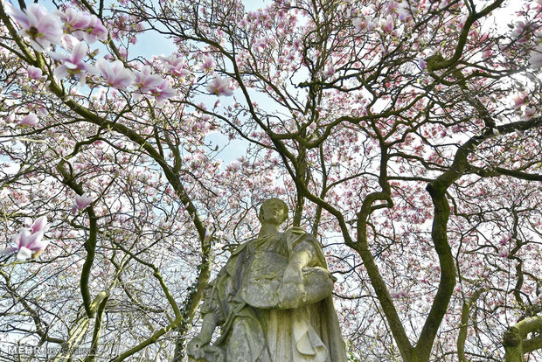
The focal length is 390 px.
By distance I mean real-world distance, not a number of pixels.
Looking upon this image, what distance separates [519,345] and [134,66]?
5473mm

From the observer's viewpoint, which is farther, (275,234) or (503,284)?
(503,284)

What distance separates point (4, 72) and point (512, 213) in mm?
6845

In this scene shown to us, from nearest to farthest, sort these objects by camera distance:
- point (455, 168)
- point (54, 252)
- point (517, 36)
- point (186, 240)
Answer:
point (517, 36), point (455, 168), point (186, 240), point (54, 252)

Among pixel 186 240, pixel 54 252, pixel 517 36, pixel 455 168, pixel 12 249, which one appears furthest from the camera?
pixel 54 252

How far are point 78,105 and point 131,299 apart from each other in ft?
10.5

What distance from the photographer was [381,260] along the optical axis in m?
6.45

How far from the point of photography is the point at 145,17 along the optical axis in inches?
185

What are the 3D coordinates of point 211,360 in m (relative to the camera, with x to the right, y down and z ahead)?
(-0.36, 1.11, 2.41)

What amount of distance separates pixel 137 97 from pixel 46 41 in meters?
0.68

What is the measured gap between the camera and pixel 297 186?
5.43m

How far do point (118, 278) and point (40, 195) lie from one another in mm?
1483

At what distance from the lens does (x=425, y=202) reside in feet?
23.1

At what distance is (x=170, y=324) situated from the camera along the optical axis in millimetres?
4688

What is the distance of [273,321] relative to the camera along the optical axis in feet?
8.18

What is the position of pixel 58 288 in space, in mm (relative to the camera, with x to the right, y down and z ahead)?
(-2751, 1384, 5051)

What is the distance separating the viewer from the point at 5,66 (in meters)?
3.97

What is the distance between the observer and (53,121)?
4434 millimetres

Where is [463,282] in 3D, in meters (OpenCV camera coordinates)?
(3.54, 1.87, 7.19)

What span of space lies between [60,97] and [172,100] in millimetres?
1305

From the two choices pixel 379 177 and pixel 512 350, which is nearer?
pixel 512 350

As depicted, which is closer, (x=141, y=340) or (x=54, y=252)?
(x=141, y=340)

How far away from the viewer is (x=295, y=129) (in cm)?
657
